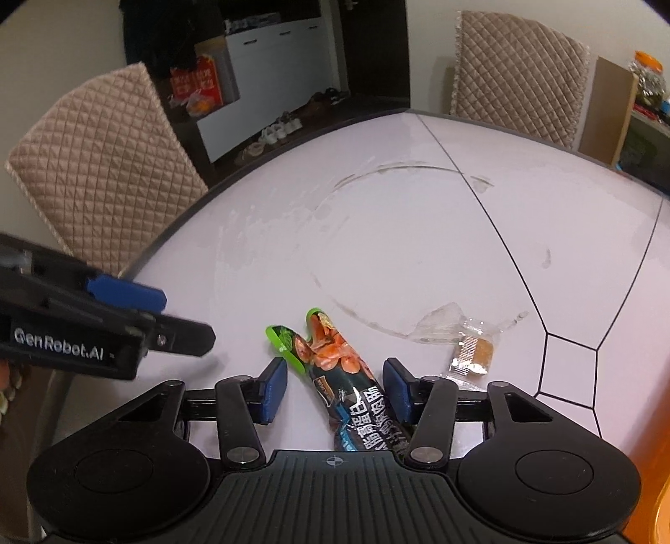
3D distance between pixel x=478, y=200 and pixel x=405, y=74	2.686 m
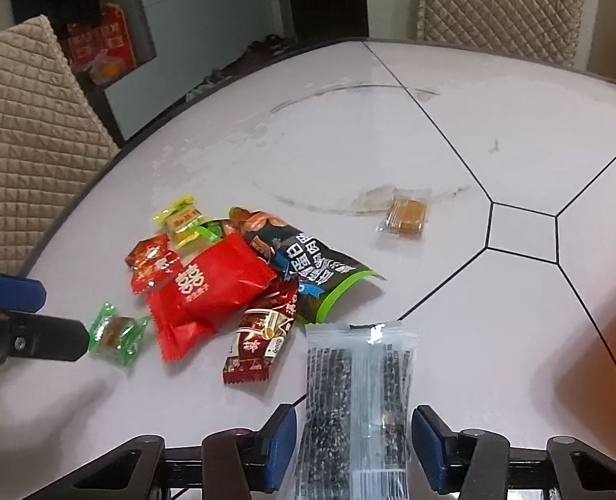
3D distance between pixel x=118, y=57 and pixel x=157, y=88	0.304 m
